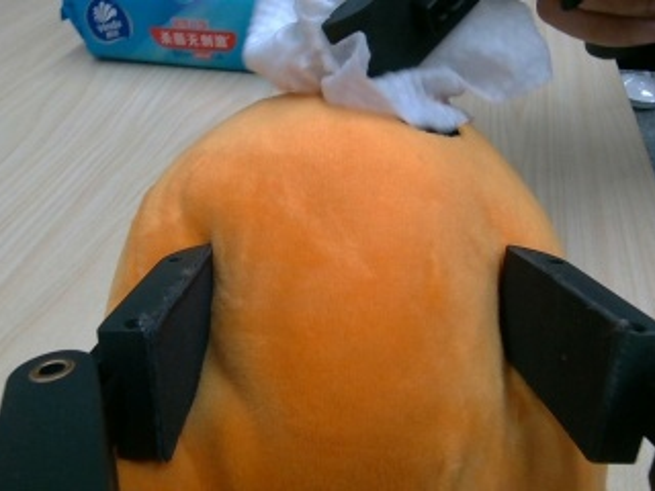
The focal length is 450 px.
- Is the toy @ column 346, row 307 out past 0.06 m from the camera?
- yes
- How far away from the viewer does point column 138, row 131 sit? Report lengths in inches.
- Point column 138, row 131 sits about 10.5 in away.
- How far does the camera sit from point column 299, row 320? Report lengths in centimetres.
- I'd say 8.1 cm.
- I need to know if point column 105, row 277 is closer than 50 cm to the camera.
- yes
